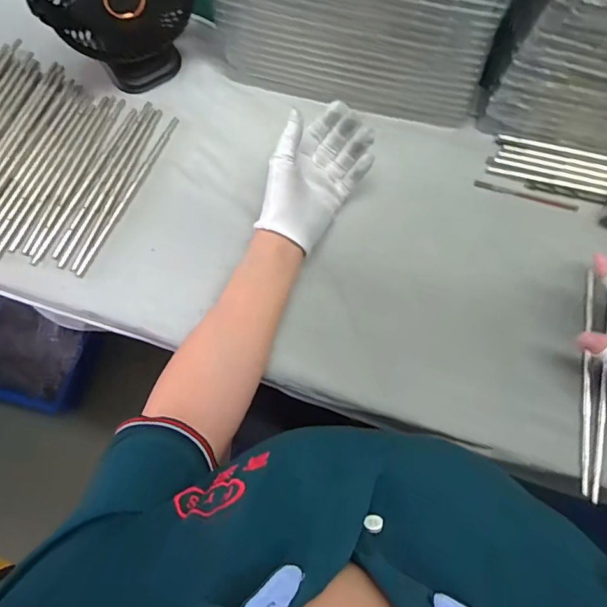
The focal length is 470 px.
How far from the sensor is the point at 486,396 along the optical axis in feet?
1.54

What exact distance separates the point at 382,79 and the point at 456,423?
369 millimetres

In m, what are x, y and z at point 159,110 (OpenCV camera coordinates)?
(-0.170, -0.228, 0.549)

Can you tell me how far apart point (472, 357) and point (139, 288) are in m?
0.35

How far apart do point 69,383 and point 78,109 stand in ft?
2.45

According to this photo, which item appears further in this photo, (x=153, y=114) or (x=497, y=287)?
(x=153, y=114)

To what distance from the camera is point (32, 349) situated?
3.677ft

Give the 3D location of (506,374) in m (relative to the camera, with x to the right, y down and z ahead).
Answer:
(0.201, 0.071, 0.472)

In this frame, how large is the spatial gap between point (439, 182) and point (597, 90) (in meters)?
0.16

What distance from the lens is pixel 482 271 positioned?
1.631 feet

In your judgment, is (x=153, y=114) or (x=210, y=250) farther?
(x=153, y=114)

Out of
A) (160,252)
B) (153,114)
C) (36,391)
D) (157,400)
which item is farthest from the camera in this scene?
(36,391)

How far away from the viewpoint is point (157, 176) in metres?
0.52

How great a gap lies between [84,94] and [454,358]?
20.62 inches

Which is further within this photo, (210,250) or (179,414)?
(210,250)

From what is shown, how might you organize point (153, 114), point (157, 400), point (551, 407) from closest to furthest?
1. point (157, 400)
2. point (551, 407)
3. point (153, 114)

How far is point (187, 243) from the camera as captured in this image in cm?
49.4

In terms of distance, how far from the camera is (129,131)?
1.771 ft

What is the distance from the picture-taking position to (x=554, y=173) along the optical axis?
52.1 centimetres

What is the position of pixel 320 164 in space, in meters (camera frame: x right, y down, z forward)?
(0.017, -0.144, 0.484)

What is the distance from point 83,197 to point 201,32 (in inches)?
10.25

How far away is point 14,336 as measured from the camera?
3.651 feet

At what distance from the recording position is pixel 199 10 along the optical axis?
1.632 ft
